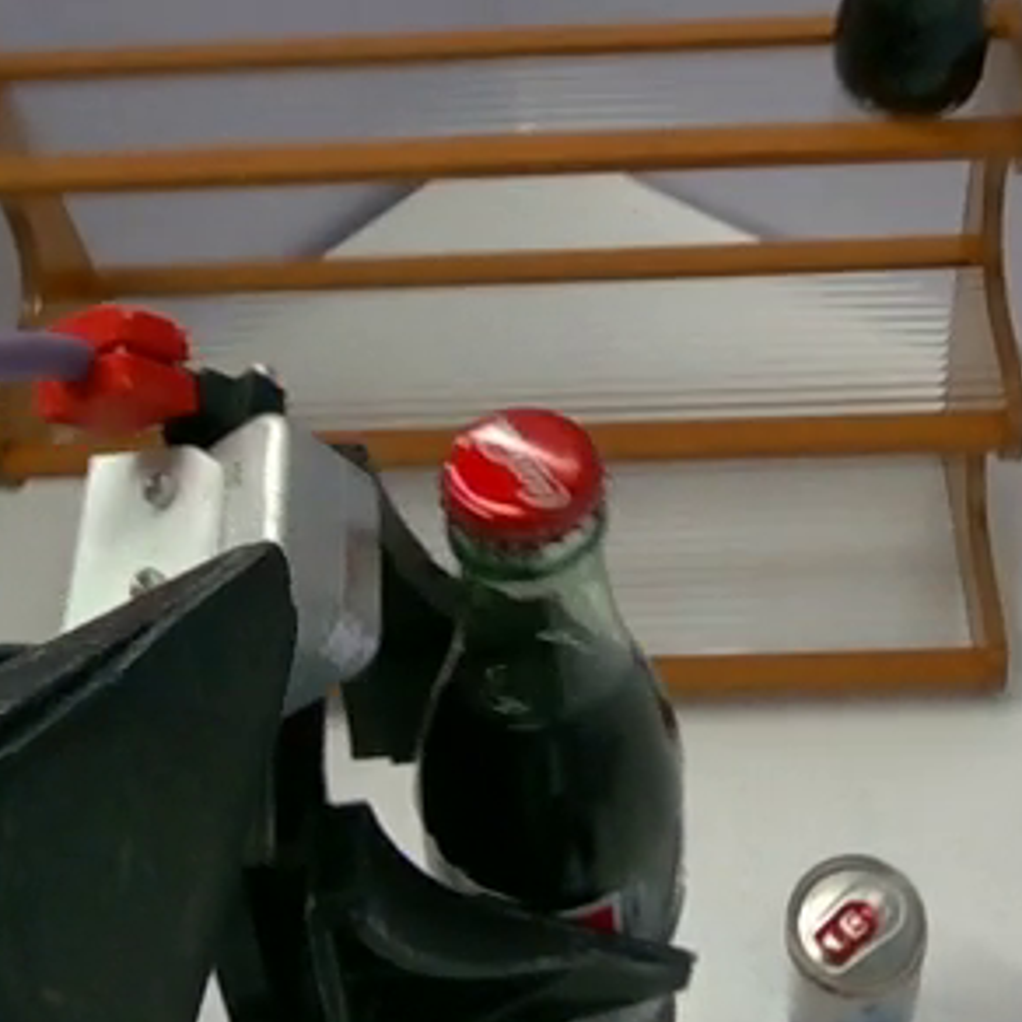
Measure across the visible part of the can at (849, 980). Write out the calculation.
Real span ≈ 4.6 cm
Endpoints: (792, 980), (918, 980)
Apparent span = 918 − 792 = 126 px
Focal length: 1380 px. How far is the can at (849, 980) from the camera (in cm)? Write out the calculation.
Depth = focal length × real span / apparent span = 1380 × 4.6 / 126 = 50.4 cm
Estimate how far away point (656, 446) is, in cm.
63.6
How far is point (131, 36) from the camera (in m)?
0.805
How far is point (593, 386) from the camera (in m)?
0.869
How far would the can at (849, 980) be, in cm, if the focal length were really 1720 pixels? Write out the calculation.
Depth = focal length × real span / apparent span = 1720 × 4.6 / 126 = 62.8 cm
